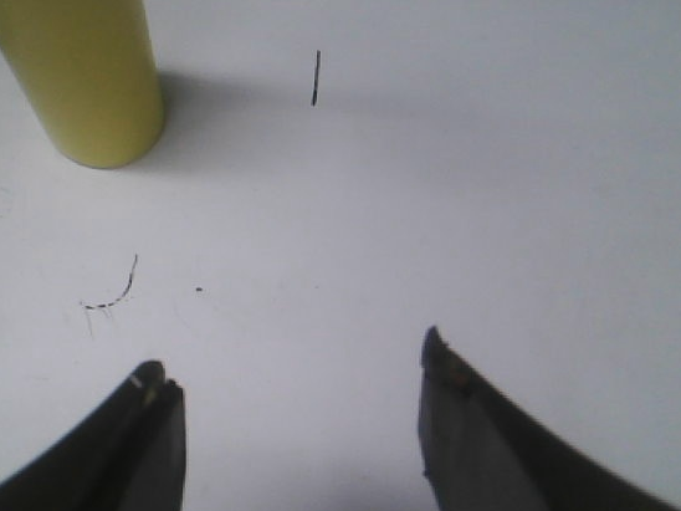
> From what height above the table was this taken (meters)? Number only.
0.305
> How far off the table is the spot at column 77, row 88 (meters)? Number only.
0.076
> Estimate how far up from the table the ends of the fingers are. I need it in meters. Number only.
0.186
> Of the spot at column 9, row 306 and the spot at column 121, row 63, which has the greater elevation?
spot at column 121, row 63
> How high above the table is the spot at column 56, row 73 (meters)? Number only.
0.087
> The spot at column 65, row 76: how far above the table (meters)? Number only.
0.085
